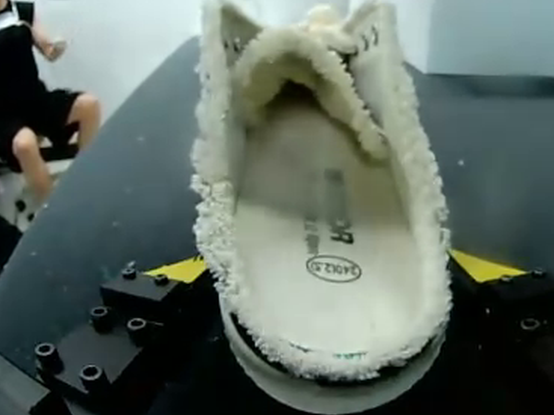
i need the depth for the tongue @ <302, 73>
roughly 123 millimetres
Give me the depth of the insole @ <320, 239>.
roughly 103 millimetres
What's the range from the camera to the spot at pixel <364, 24>?
roughly 125 millimetres
Depth difference? the spot at pixel <452, 64> vs. the spot at pixel <260, 245>.
roughly 221 millimetres
Determine the distance from the spot at pixel <485, 180> to the insole @ <320, 239>.
roughly 134 millimetres
Not the pixel distance, the real one: how far is the tongue @ <302, 73> from the spot at pixel <242, 77>?
roughly 26 millimetres
